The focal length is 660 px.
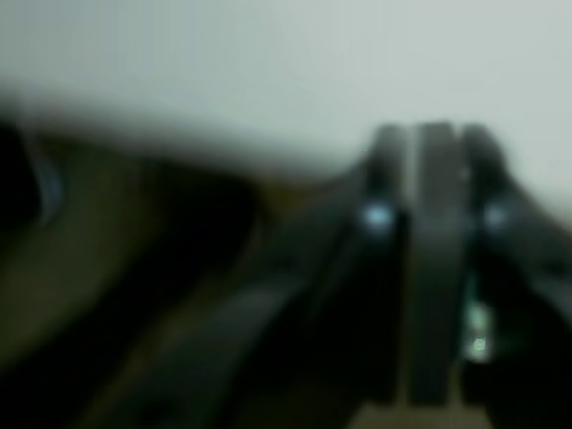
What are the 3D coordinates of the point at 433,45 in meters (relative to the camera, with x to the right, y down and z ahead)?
(0.033, -0.038, 0.145)

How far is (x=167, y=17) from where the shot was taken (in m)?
0.18

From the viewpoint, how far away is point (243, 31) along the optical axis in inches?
6.59

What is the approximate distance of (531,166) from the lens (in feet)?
0.46

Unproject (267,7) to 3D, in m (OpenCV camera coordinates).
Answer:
(-0.004, -0.050, 0.163)

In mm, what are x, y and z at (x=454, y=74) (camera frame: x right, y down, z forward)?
(38, -31, 144)

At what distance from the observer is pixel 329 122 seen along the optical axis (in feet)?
0.52

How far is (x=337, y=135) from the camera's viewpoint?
0.523 ft

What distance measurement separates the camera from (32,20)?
193 millimetres

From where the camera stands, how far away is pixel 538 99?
0.14 metres

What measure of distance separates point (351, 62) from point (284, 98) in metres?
0.02

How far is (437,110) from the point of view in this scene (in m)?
0.15

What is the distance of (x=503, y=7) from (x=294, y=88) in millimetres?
54

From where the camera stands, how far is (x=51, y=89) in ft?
0.65
